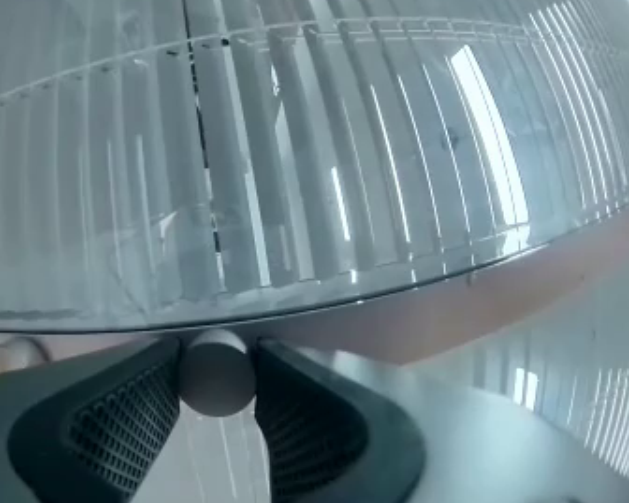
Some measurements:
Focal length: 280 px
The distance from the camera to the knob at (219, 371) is 11.2 cm.
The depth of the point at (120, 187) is 12.2 cm.
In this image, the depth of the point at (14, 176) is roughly 10.5 cm.
